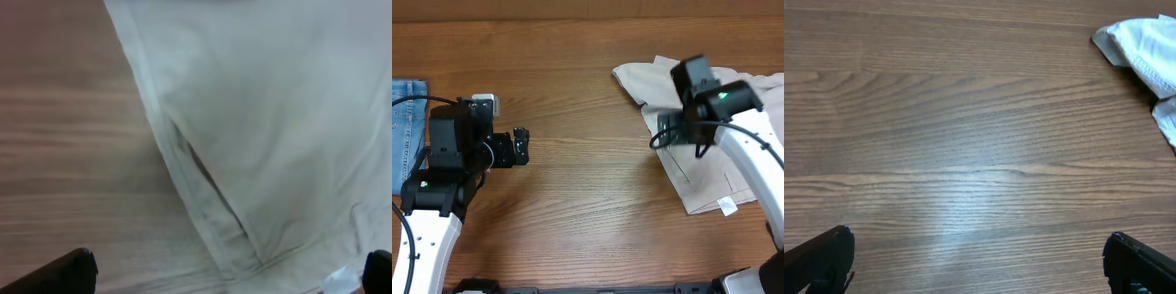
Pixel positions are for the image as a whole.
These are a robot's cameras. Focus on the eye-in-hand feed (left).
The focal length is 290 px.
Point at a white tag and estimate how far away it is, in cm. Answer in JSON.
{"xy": [338, 284], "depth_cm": 27.7}
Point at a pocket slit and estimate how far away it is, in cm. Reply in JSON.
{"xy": [200, 165], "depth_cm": 24.0}
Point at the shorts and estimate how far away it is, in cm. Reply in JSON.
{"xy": [321, 116], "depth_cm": 24.3}
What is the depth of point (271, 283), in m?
0.27
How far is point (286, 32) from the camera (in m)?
0.23
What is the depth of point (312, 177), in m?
0.25
